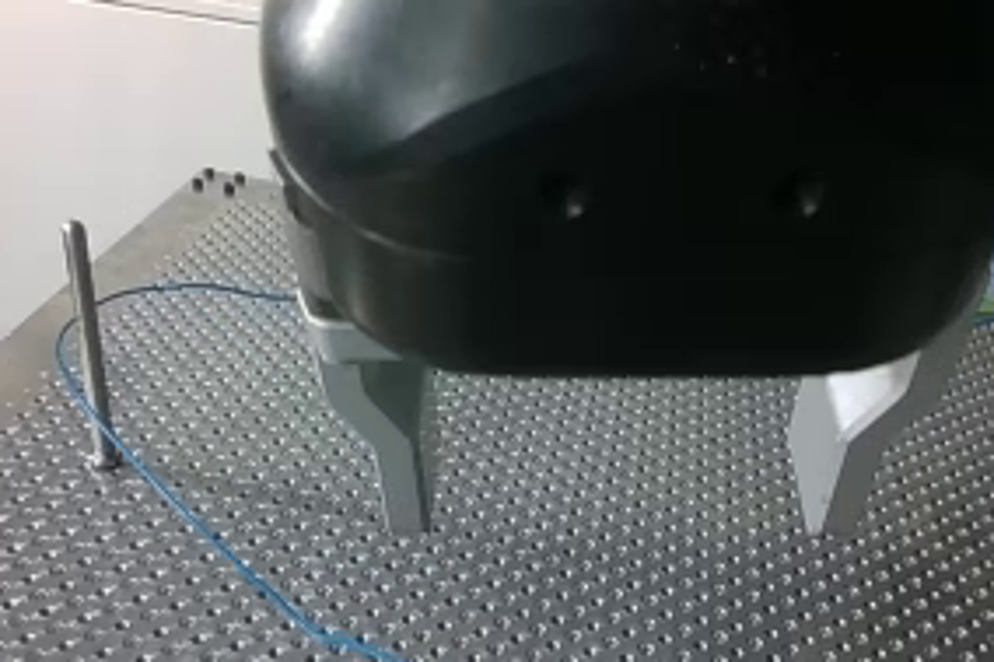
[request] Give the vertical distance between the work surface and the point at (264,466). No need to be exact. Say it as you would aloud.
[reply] Zero millimetres
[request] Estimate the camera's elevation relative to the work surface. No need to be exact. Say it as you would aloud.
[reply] Four hundred six millimetres
